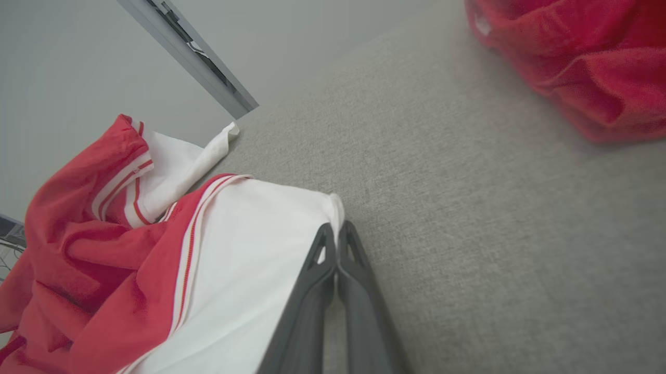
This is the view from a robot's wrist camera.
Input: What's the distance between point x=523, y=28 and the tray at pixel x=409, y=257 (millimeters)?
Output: No tray in view, so I can't say.
